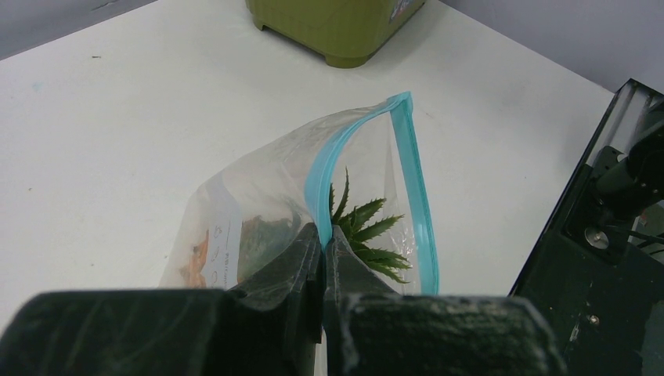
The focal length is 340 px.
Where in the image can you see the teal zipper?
[411, 180]

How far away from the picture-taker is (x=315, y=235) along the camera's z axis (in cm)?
12.6

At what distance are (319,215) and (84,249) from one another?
33.6 centimetres

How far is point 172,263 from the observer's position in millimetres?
347

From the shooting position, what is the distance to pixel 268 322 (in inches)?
1.74

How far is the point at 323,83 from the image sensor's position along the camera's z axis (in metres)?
0.52

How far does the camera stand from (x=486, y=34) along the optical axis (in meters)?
0.64

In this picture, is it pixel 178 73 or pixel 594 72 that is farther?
pixel 594 72

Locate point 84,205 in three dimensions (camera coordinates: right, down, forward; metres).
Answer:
(-0.276, 0.015, 0.369)

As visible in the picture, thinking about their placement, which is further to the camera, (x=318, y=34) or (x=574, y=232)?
(x=318, y=34)

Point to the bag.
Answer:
[258, 197]

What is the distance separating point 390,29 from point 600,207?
398 millimetres

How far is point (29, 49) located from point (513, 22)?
2.647 feet

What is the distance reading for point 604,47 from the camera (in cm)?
60.0

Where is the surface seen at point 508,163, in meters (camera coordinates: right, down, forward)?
(0.242, -0.041, 0.476)

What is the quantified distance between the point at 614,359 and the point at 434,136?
1.057 feet

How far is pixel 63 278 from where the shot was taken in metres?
0.33

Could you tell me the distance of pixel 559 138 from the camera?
1.693ft

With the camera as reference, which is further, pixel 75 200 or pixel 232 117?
pixel 232 117
